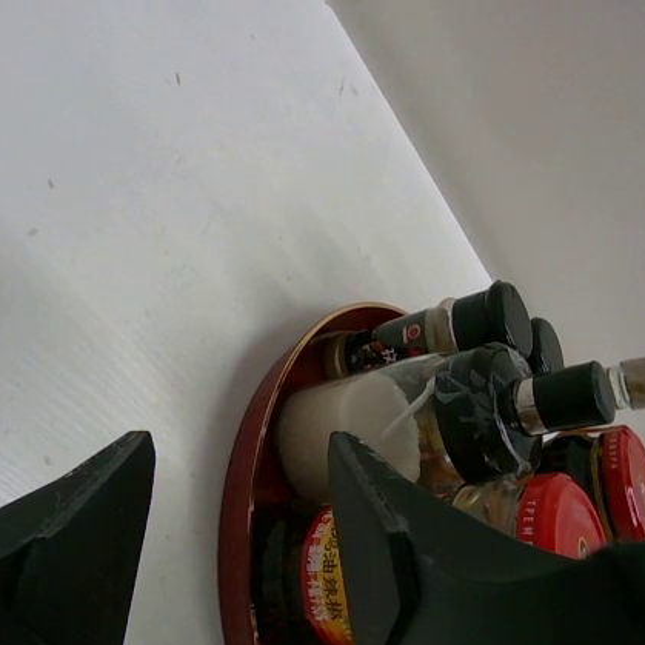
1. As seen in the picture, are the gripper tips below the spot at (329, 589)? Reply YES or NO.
NO.
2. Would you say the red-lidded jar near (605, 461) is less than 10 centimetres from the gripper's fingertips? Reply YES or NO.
NO.
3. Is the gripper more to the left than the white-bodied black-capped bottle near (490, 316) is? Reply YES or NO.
YES.
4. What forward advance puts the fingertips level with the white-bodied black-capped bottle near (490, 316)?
118 millimetres.
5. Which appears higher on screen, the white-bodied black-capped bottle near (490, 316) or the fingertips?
The white-bodied black-capped bottle near (490, 316).
